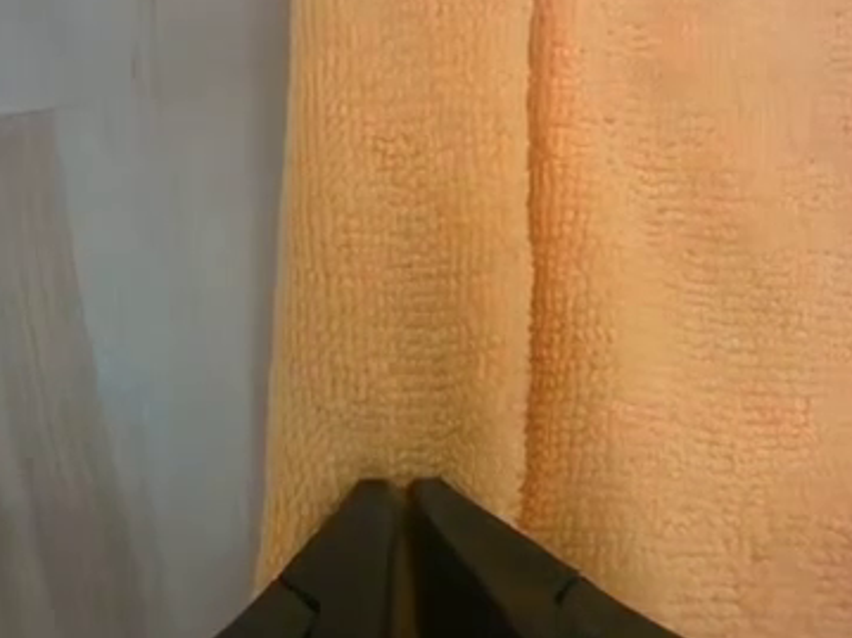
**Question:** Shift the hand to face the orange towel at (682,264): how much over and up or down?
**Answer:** 42 millimeters right and 31 millimeters up

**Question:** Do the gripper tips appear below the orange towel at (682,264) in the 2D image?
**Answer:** yes

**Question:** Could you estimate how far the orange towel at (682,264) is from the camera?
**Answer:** approximately 113 millimeters

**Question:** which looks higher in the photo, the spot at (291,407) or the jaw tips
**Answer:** the spot at (291,407)

